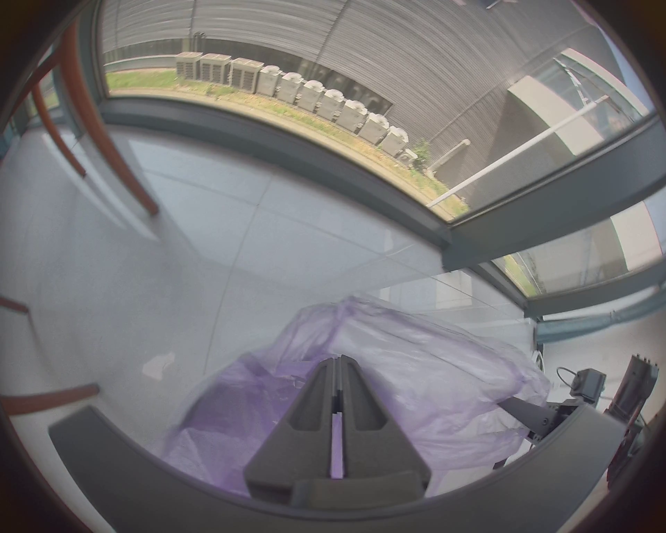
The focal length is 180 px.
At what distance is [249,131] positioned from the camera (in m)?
0.355

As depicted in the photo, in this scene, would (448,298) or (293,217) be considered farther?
(448,298)

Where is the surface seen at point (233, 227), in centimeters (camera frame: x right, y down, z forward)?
(-20.7, -8.3, 34.1)

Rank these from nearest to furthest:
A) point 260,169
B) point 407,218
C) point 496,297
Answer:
point 260,169 → point 407,218 → point 496,297

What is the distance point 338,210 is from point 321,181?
9.2cm

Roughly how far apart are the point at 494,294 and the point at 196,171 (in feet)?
4.484

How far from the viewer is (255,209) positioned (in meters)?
0.370

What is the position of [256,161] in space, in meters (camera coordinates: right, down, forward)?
(-0.193, -0.266, 0.396)

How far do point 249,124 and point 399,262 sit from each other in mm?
557

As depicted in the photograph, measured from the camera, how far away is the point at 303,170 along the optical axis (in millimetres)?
424

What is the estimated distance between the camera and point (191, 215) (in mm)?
307

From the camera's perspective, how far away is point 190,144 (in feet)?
1.071

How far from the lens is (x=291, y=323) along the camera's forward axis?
1.138 feet

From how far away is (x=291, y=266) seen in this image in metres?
0.375

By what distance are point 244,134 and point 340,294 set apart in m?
0.452

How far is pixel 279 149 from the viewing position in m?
0.378

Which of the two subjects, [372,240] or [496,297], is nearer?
[372,240]

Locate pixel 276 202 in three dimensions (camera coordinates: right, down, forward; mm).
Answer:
(-131, -149, 394)

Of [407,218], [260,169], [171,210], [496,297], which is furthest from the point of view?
[496,297]

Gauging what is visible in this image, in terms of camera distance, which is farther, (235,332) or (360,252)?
(360,252)

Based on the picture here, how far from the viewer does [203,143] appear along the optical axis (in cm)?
34.3

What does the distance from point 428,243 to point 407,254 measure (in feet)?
0.465

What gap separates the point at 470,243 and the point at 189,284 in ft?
2.531
